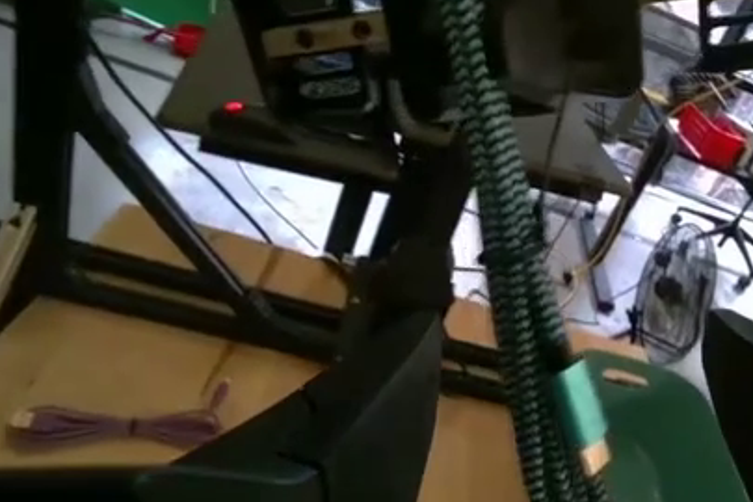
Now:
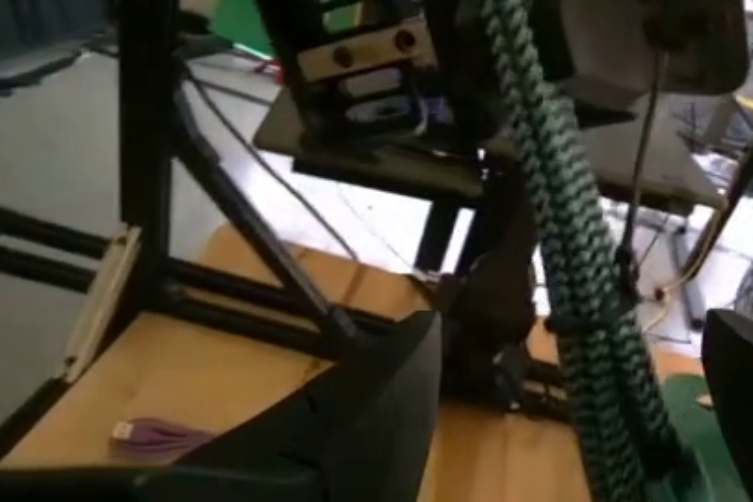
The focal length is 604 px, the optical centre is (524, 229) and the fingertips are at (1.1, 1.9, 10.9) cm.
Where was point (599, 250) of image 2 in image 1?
[531, 240]
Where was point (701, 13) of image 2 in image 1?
[610, 29]
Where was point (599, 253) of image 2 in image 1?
[530, 244]
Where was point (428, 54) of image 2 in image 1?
[382, 43]
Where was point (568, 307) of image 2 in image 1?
[502, 295]
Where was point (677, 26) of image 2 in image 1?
[593, 40]
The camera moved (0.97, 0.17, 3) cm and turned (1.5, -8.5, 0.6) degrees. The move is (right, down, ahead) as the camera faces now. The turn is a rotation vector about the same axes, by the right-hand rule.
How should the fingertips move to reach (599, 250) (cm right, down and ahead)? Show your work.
Match in image 1: (531, 240)
Lens distortion: small
With the camera's turn undone = (531, 240) rotated by (-1.5, 8.5, -0.6) degrees = (622, 256)
Shift in x = 622 − 599 = 23 px
Pixels from centre = 622 − 524 = 98 px
Depth = (focal length × move right − pixels from centre × move ahead) ÷ shift = (604 × 0.97 − 98 × 3) ÷ 23 = (585.88 − 294) ÷ 23 = 291.88 ÷ 23 = 12.7 cm
Right of the camera = (x − centre x) × depth ÷ focal length = (599 − 524) × 12.7 ÷ 604 = 1.6 cm
Down from the camera = (y − centre y) × depth ÷ focal length = (250 − 229) × 12.7 ÷ 604 = 0.4 cm
From the fingertips = (right, down, depth) − fingertips = (1.6, 0.4, 12.7) − (1.1, 1.9, 10.9) = (0.5, -1.5, 1.8) cm
Is that point where the fingertips would close? no
